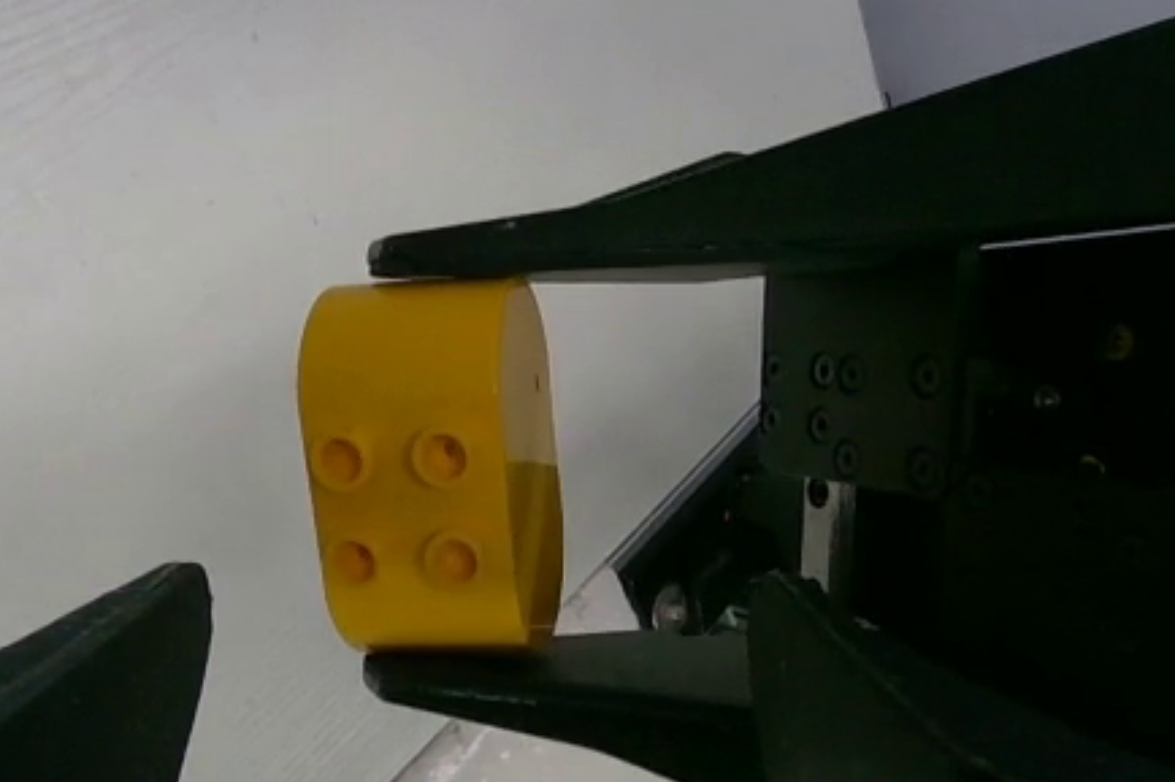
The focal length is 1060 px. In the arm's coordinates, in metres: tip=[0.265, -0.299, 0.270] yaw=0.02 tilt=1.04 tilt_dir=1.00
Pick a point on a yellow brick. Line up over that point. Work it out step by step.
Yellow brick: pixel (420, 377)
Where the gripper would land: (443, 583)
Offset right in the picture ≈ -0.002 m
Offset up in the picture ≈ 0.029 m
Picture right, in the arm's axes = (cos(yaw), sin(yaw)) = (cos(0.02), sin(0.02)) = (1.000, 0.020)
Picture up, in the arm's axes = (-sin(yaw), cos(yaw)) = (-0.020, 1.000)
Move = offset right × picture right + offset up × picture up = -0.002 × (1.000, 0.020) + 0.029 × (-0.020, 1.000) = (-0.003, 0.029) m
New position = tip + move = (0.265, -0.299) + (-0.003, 0.029) = (0.262, -0.270) m
Distance to move = √((-0.003)² + 0.029²) = 0.029 m
Already lined up (within 0.02 m)? 0.029 ≥ 0.02, so no
